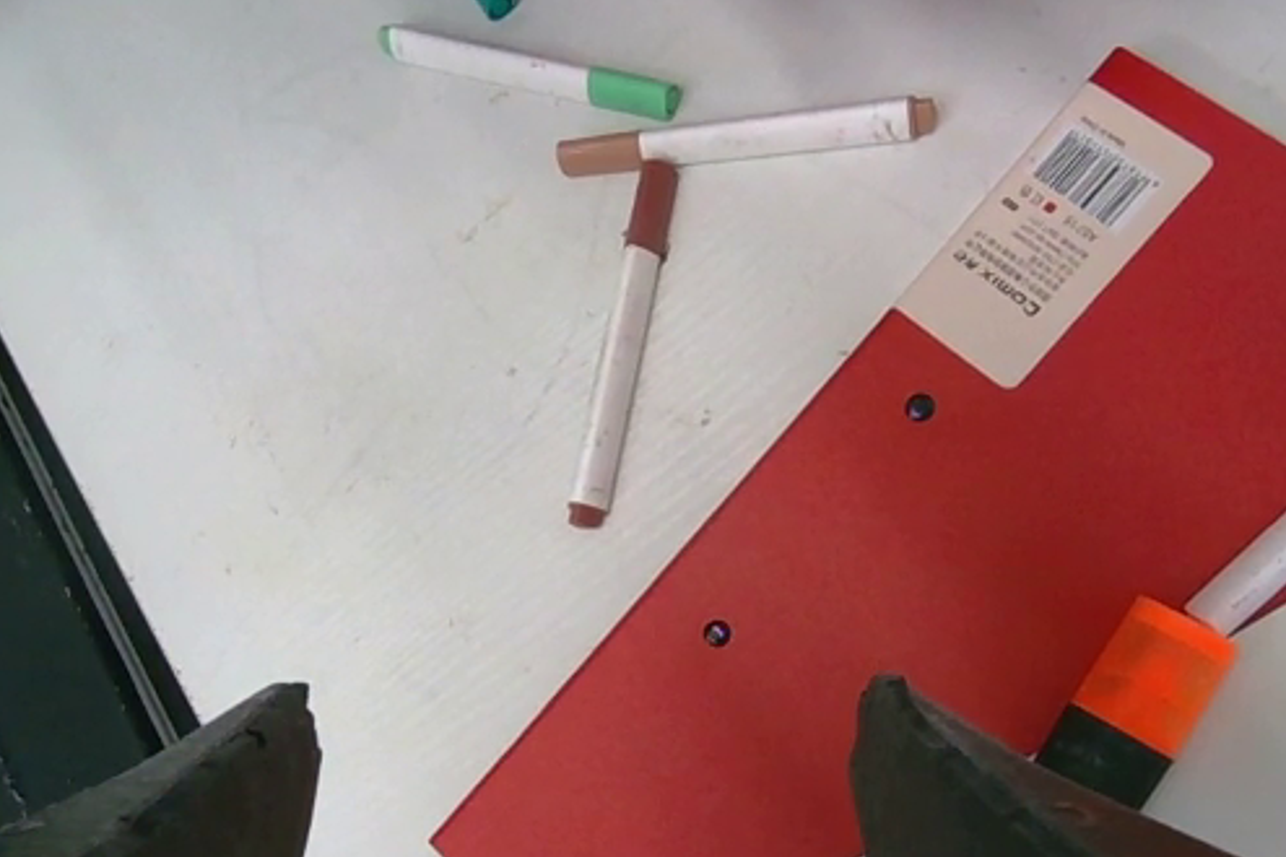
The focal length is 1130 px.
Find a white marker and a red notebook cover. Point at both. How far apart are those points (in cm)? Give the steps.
White marker: at (601, 86), depth ~ 37.6 cm
Red notebook cover: at (931, 546), depth ~ 31.0 cm
Difference across the image ~ 18.1 cm
Depth difference = 37.6 - 31.0 = 6.6 cm
Straight-line distance = sqrt(difference across the image**2 + depth difference**2) = sqrt(18.1**2 + 6.6**2) = 19.3 cm
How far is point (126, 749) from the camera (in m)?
0.428
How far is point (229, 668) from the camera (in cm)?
41.4
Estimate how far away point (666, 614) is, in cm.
33.4
